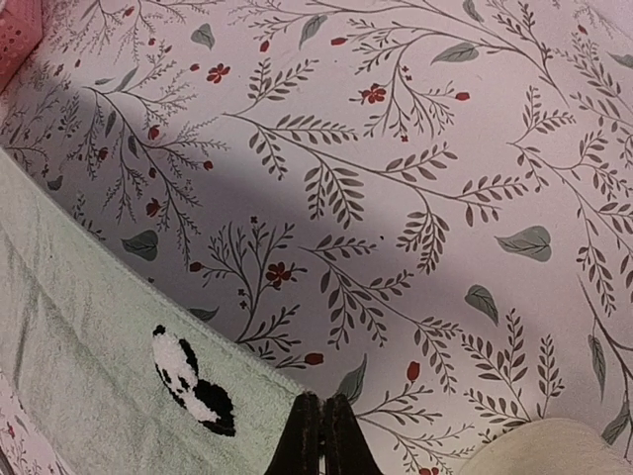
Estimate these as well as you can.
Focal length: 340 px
Q: Find the depth of point (498, 413).
A: 0.042 meters
B: 0.076 meters
C: 0.138 meters
A: C
Q: Which of point (521, 258) and point (386, 110) is the camera farther from?
A: point (386, 110)
B: point (521, 258)
A: A
Q: What distance separates point (412, 444) from the camera?
A: 0.145 meters
B: 0.324 meters
C: 0.097 meters
D: 0.217 meters
A: A
Q: From this vantage point, how far off is point (308, 412)?
A: 0.137 meters
B: 0.234 meters
C: 0.399 meters
D: 0.081 meters
A: D
Q: Estimate the camera's range to point (570, 335).
A: 0.442 meters
B: 0.136 meters
C: 0.245 meters
A: B
Q: I want to know how far point (241, 336) is from the camera.
A: 0.333 meters
B: 0.173 meters
C: 0.639 meters
A: B
